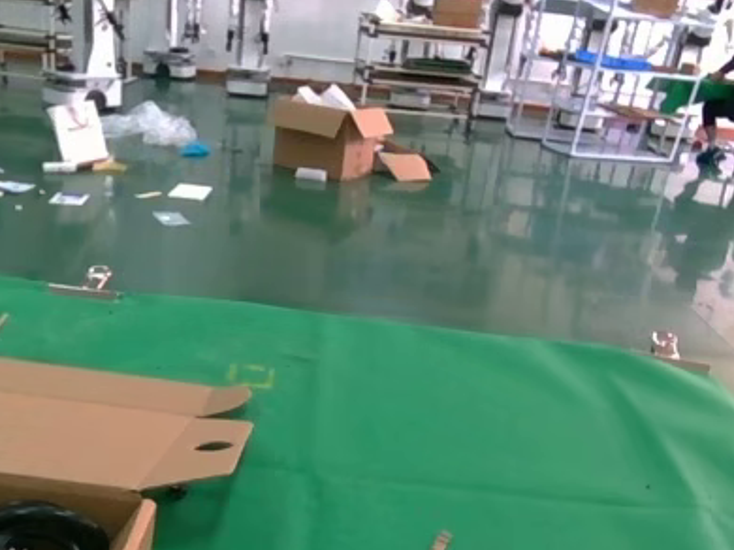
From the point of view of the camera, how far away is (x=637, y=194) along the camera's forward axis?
4.849 meters

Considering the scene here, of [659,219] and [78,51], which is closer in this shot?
[659,219]

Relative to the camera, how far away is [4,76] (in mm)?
5830

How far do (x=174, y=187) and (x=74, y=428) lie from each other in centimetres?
351.0

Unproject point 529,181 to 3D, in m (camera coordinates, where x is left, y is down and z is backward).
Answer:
(-1.016, -0.581, -4.846)

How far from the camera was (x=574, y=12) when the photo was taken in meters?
5.617

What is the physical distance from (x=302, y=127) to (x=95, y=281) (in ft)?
12.142

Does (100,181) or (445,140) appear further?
(445,140)

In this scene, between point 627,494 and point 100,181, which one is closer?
point 627,494

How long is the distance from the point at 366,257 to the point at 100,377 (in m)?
2.729

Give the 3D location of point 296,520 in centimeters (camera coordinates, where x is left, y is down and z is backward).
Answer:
(4.4, 15.3, -44.7)

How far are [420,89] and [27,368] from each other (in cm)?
572.9

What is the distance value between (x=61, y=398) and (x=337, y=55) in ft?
19.189

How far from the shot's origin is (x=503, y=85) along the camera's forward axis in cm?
596.9

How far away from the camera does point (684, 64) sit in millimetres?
5461

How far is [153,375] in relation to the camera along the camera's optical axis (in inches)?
23.26

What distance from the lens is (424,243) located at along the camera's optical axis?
11.623 ft

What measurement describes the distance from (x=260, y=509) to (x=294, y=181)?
384.6 centimetres

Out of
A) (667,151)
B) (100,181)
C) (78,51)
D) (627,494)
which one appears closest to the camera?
(627,494)

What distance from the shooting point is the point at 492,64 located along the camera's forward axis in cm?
592.4

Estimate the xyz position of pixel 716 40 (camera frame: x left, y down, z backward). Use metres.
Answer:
(-2.385, -1.602, -5.434)

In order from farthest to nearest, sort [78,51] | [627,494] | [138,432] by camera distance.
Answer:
1. [78,51]
2. [627,494]
3. [138,432]

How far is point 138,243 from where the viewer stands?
3052mm
